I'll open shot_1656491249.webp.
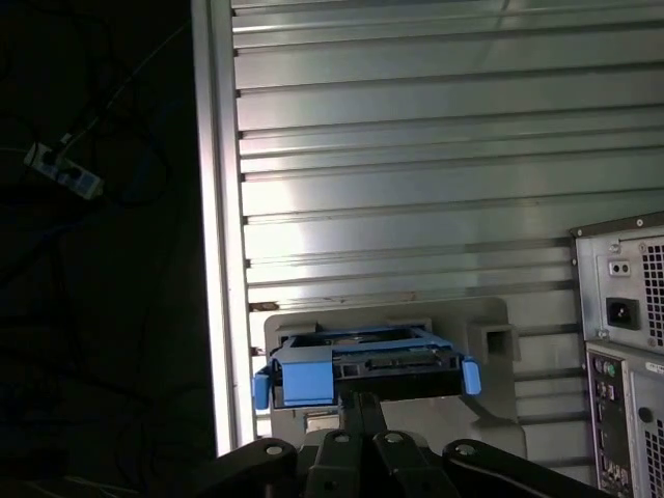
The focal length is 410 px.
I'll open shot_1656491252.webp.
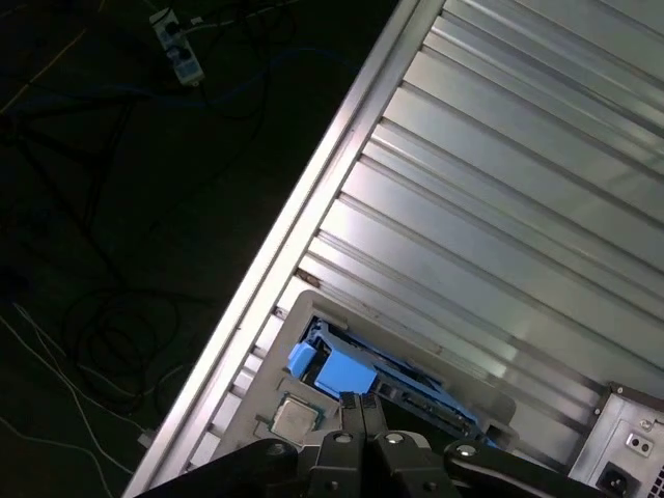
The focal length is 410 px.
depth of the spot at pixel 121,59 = 120.9 cm.
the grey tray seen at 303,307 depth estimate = 36.2 cm.
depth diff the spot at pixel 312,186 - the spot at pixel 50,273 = -82.3 cm.
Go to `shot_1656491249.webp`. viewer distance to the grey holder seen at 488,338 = 35.6 cm.
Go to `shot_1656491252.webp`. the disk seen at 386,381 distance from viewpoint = 21.7 cm.
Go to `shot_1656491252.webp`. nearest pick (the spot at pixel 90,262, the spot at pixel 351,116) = The spot at pixel 351,116.
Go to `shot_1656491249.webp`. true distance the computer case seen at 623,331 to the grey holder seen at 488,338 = 10.5 cm.
